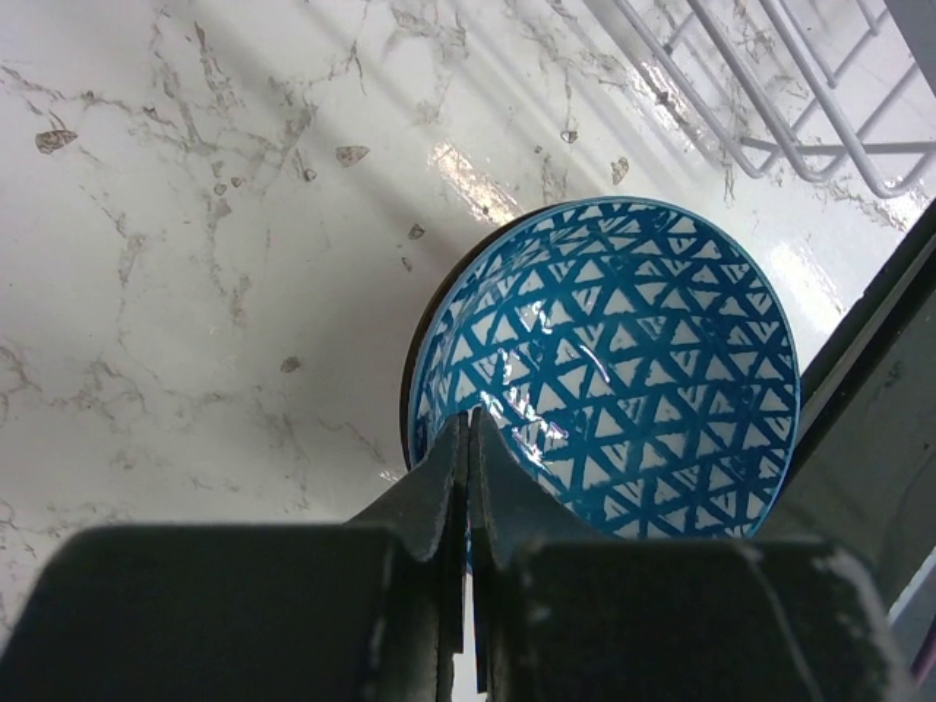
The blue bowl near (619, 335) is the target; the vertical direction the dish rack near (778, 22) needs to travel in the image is down.
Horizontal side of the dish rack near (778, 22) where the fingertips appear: left
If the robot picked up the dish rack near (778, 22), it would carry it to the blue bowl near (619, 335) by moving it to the left in the frame.
